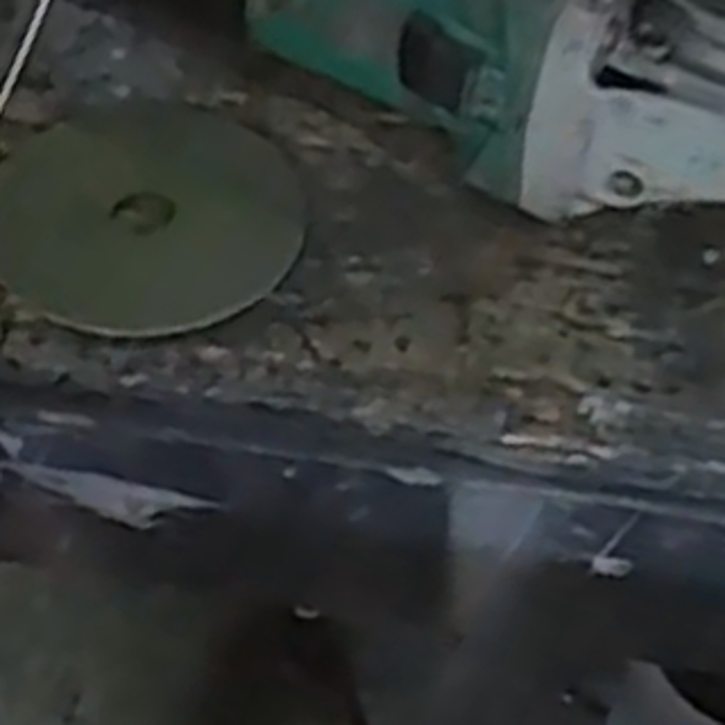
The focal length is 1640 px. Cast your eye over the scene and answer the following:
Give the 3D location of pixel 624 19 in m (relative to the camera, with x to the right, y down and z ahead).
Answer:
(0.059, -0.077, 0.374)

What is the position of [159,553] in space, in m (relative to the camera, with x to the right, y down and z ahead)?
(-0.055, 0.052, 0.441)

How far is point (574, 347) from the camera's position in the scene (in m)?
0.402

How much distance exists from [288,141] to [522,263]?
7.2 cm

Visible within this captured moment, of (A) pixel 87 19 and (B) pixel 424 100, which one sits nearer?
(B) pixel 424 100

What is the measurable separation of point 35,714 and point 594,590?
2.456 feet

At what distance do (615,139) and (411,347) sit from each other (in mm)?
68

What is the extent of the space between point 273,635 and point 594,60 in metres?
0.770

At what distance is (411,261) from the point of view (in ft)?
1.369

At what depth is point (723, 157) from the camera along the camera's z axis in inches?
14.98

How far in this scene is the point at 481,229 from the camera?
1.389 ft

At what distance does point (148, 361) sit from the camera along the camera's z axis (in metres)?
0.395

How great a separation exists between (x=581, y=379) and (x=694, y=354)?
0.030 metres

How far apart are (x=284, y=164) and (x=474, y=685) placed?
739mm

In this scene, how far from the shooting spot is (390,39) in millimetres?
410

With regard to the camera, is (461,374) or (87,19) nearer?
(461,374)

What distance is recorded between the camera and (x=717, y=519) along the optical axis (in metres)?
0.401

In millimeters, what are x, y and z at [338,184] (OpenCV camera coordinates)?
(-6, -47, 435)

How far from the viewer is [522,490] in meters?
0.403

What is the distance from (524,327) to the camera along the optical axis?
404mm
